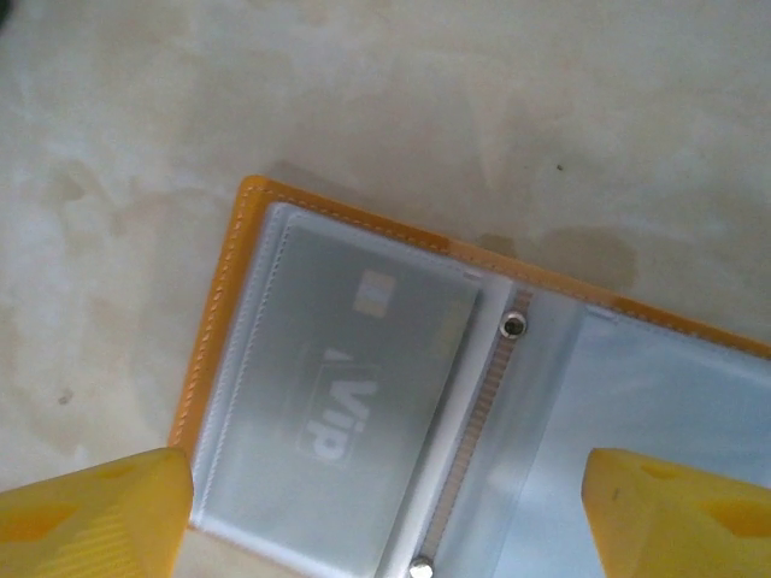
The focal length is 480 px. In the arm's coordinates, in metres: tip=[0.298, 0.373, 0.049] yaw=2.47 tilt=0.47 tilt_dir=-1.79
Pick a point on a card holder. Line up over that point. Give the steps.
Card holder: pixel (518, 399)
Spot straight below the gripper: (412, 427)
Error right in the picture ~ 0.027 m
Error up in the picture ~ 0.008 m
Picture right, in the arm's axes = (cos(yaw), sin(yaw)) = (cos(2.47), sin(2.47)) = (-0.783, 0.622)
Picture up, in the arm's axes = (-sin(yaw), cos(yaw)) = (-0.622, -0.783)
Move = error right * picture right + error up * picture up = 0.027 * (-0.783, 0.622) + 0.008 * (-0.622, -0.783) = (-0.026, 0.011) m
New position = tip + move = (0.298, 0.373) + (-0.026, 0.011) = (0.272, 0.384) m
Length of the move = sqrt((-0.026)**2 + 0.011**2) = 0.028 m
Lined up before moving (within 0.02 m)? 0.028 >= 0.02, so no
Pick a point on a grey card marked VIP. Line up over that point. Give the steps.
Grey card marked VIP: pixel (339, 403)
Spot straight below the gripper: (412, 427)
Error right in the picture ~ -0.019 m
Error up in the picture ~ 0.005 m
Picture right, in the arm's axes = (cos(yaw), sin(yaw)) = (cos(2.47), sin(2.47)) = (-0.783, 0.622)
Picture up, in the arm's axes = (-sin(yaw), cos(yaw)) = (-0.622, -0.783)
Move = error right * picture right + error up * picture up = -0.019 * (-0.783, 0.622) + 0.005 * (-0.622, -0.783) = (0.012, -0.016) m
New position = tip + move = (0.298, 0.373) + (0.012, -0.016) = (0.310, 0.357) m
Length of the move = sqrt(0.012**2 + (-0.016)**2) = 0.02000 m
Lined up before moving (within 0.02 m)? 0.02000 >= 0.02, so no
